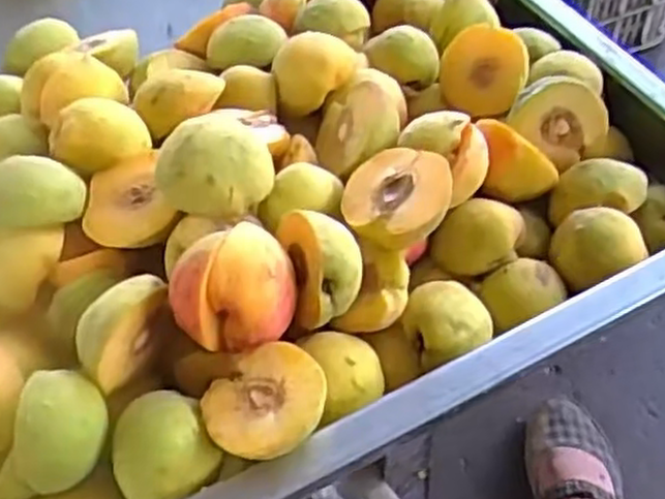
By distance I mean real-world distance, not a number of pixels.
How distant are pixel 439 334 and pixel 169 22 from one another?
43.3cm

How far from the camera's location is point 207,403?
386 mm

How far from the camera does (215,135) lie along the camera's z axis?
429 millimetres

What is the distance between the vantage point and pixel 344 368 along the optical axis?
0.409 m

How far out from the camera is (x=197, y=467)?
1.231 feet

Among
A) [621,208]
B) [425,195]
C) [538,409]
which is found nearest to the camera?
[425,195]

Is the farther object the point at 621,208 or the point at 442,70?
the point at 442,70

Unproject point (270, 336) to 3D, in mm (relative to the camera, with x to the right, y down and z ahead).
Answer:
(-31, 44, 399)

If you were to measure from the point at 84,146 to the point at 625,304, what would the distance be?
1.061ft

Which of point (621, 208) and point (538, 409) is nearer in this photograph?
point (621, 208)

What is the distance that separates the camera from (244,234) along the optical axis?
0.398 metres

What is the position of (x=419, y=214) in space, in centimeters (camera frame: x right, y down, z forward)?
(4.6, -1.9, 42.3)

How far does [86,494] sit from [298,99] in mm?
280

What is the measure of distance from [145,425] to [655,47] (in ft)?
4.155

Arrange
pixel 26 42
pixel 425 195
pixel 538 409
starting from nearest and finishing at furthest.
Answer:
pixel 425 195
pixel 26 42
pixel 538 409

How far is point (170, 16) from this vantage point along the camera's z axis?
0.723m

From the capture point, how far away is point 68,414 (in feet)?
1.219

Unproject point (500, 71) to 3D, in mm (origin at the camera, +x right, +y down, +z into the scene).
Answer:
(115, -122, 549)

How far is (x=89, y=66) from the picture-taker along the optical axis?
20.88 inches

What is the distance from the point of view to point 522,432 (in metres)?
0.849

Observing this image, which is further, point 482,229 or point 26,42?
point 26,42

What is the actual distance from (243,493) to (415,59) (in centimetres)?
33.9

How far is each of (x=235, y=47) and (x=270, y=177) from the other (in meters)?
0.165
